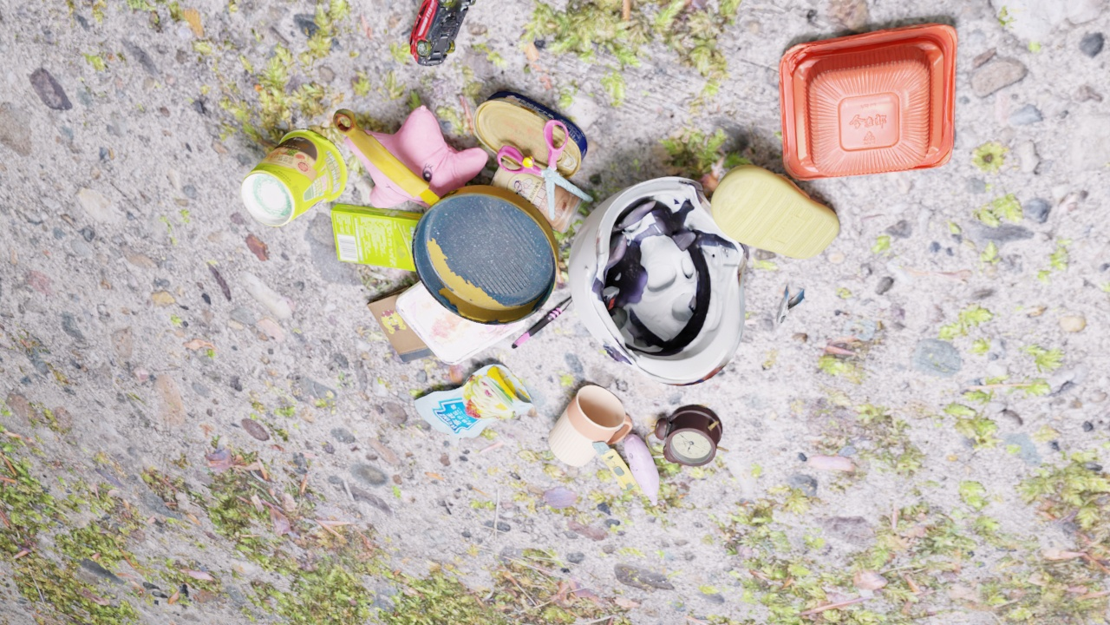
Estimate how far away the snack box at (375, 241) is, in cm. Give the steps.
Edge pixels: (330, 210), (419, 220)
True size ≈ 13.0 cm
Size in pixels = √((419 − 330)² + (220 − 210)²) = 90 px
Focal length ≈ 800 px
Distance = focal length × true size ÷ size in pixels = 800 × 13.0 ÷ 90 = 115.6 cm
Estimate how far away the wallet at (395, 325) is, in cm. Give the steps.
Edge pixels: (385, 295), (412, 360)
True size ≈ 11.0 cm
Size in pixels = √((412 − 385)² + (360 − 295)²) = 70 px
Distance = focal length × true size ÷ size in pixels = 800 × 11.0 ÷ 70 = 125.7 cm
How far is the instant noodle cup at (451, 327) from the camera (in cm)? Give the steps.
Edge pixels: (399, 295), (512, 334)
True size ≈ 17.7 cm
Size in pixels = √((512 − 399)² + (334 − 295)²) = 120 px
Distance = focal length × true size ÷ size in pixels = 800 × 17.7 ÷ 120 = 118.0 cm
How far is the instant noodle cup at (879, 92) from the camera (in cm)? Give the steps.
Edge pixels: (779, 101), (954, 101)
True size ≈ 19.4 cm
Size in pixels = 954 − 779 = 175 px
Distance = focal length × true size ÷ size in pixels = 800 × 19.4 ÷ 175 = 88.7 cm
